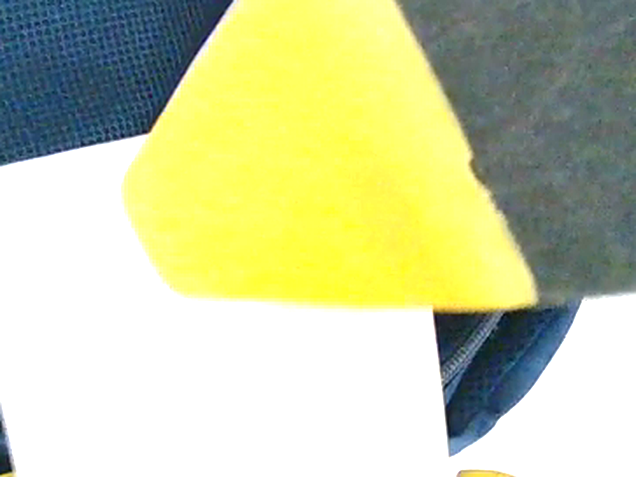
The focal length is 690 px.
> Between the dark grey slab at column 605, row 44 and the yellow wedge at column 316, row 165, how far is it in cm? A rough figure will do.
2
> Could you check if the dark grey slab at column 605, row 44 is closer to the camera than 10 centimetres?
yes
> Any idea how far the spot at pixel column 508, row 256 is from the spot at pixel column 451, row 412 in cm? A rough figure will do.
17
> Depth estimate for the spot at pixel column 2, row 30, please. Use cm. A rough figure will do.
15
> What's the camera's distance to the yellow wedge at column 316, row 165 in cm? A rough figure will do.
6
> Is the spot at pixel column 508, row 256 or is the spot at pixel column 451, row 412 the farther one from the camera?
spot at pixel column 451, row 412
